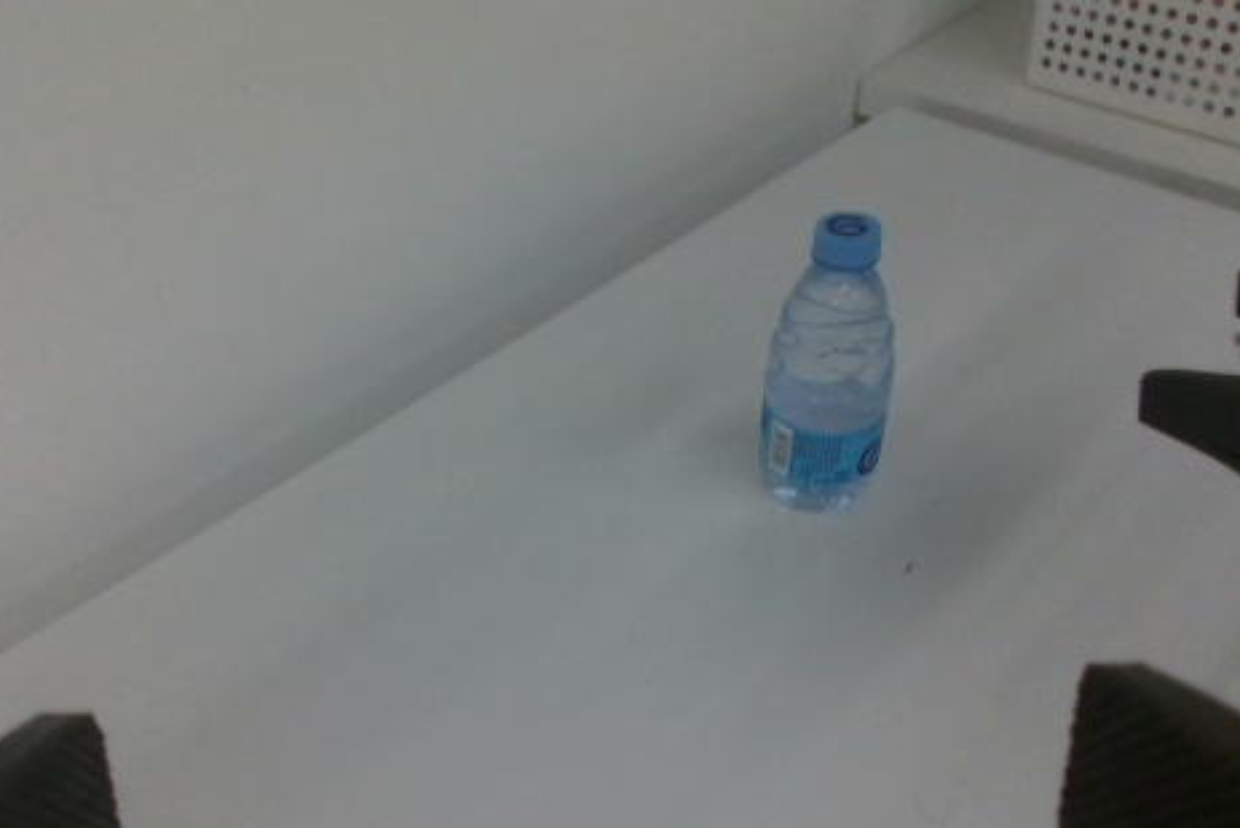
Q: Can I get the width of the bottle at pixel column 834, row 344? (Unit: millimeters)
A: Somewhere near 62 millimeters.
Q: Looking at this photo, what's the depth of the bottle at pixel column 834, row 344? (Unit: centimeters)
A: About 59.9 centimeters from the camera.
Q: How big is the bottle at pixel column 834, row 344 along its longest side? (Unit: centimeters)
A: Maybe 15.5 centimeters.
